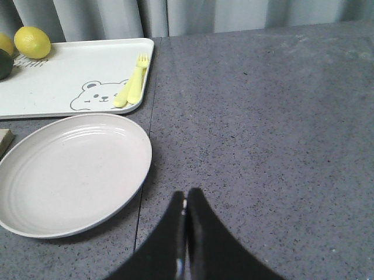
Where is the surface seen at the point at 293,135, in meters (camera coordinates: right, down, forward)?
(0.153, 0.003, 0.407)

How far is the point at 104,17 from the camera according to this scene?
0.680 m

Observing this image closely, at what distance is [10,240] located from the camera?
32.1cm

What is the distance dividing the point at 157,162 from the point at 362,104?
326 mm

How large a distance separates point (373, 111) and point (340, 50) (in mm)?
195

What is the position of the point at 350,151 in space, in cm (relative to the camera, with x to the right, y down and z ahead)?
(21.4, 2.4, 37.7)

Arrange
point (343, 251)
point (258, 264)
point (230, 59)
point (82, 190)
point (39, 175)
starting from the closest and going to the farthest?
point (258, 264) → point (343, 251) → point (82, 190) → point (39, 175) → point (230, 59)

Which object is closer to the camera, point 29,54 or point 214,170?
point 214,170

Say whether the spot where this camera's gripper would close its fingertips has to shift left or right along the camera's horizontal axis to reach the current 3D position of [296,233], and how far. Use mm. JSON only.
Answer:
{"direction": "right", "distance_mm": 112}

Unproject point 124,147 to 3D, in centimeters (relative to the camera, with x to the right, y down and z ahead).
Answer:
(-8.6, 2.1, 40.8)

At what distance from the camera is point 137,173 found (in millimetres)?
366

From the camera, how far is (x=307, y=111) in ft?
1.457

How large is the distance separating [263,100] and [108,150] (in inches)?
10.17

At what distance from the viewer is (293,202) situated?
0.326m

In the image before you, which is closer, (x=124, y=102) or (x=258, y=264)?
(x=258, y=264)

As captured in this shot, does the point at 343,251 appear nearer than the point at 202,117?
Yes

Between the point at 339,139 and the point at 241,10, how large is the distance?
0.411 metres

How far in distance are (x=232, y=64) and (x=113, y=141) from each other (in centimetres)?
29.0

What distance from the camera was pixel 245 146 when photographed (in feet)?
1.304

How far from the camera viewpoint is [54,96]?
1.714ft

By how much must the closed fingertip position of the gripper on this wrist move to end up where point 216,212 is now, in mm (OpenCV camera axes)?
(32, 57, 209)

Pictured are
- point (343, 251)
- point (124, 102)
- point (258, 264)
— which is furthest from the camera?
point (124, 102)

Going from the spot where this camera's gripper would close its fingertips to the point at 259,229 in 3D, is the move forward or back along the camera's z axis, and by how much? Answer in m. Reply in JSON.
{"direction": "forward", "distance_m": 0.189}

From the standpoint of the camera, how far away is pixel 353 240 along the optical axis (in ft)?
0.952

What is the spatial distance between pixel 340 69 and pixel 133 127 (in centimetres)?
38.7

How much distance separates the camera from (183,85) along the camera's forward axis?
0.524 m

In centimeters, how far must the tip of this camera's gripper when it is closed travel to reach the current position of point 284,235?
22.0
